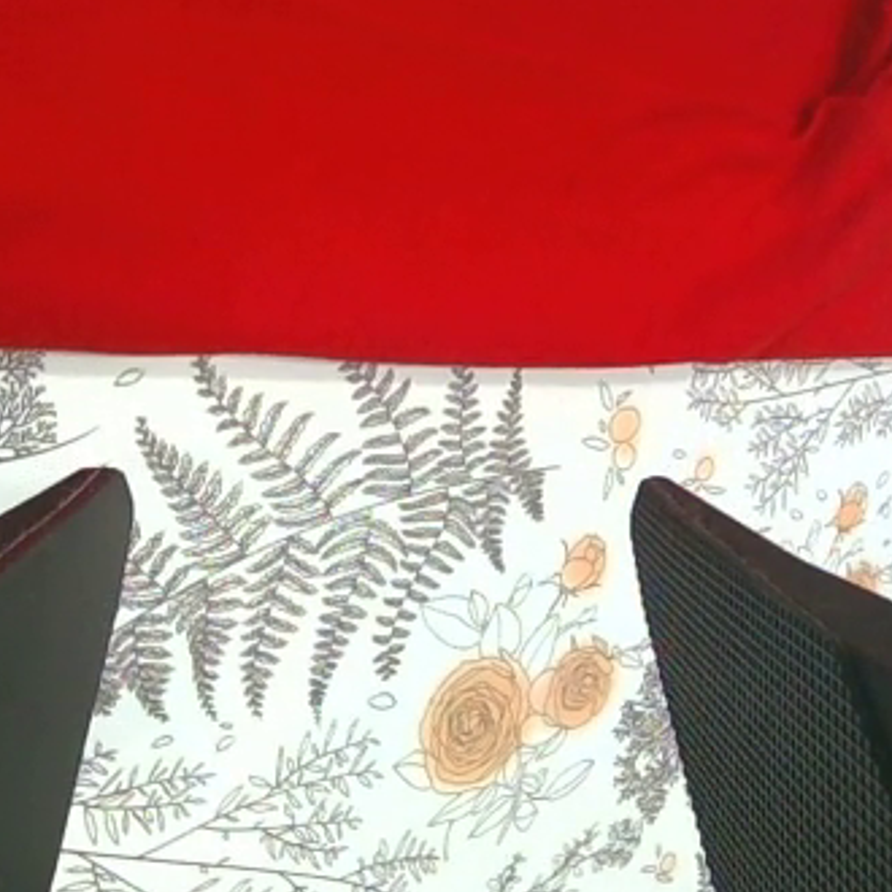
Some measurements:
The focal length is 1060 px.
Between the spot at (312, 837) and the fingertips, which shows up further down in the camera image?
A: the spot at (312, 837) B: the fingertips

A: the spot at (312, 837)

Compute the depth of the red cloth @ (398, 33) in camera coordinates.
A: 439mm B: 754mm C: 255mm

C: 255mm

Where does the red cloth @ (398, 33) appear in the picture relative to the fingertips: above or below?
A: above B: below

A: above

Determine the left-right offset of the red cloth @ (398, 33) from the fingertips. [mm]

5mm right

